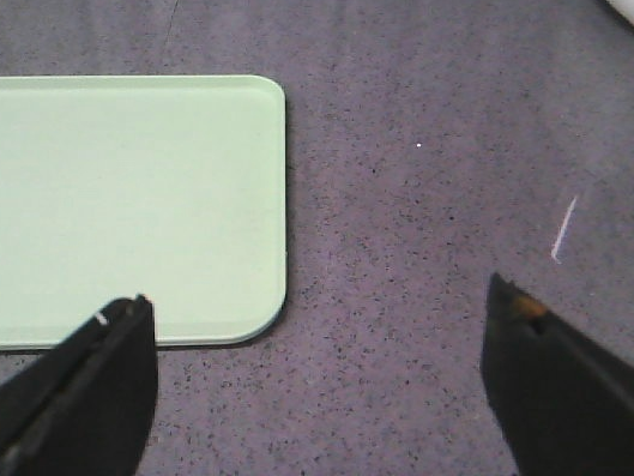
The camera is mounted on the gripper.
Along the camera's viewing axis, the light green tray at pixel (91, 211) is 16.3 inches out.
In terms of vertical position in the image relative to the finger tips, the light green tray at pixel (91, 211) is further up.
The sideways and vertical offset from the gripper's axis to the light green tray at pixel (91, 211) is 6.1 inches to the left and 3.9 inches down.
